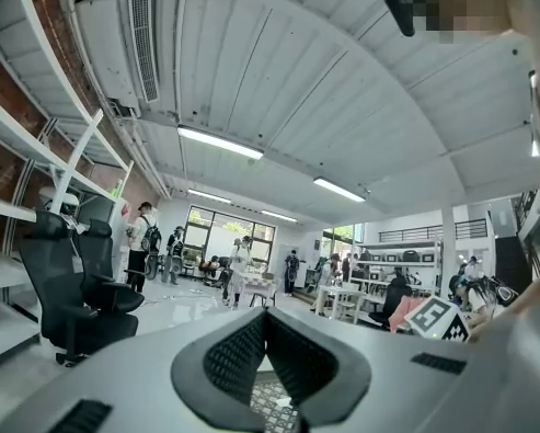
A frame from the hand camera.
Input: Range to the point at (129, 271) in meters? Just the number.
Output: 1.43
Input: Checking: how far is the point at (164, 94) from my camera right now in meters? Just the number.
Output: 1.75
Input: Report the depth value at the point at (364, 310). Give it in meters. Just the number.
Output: 3.27
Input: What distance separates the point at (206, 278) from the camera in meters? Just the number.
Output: 4.74
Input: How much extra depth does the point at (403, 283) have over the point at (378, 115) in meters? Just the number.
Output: 0.77
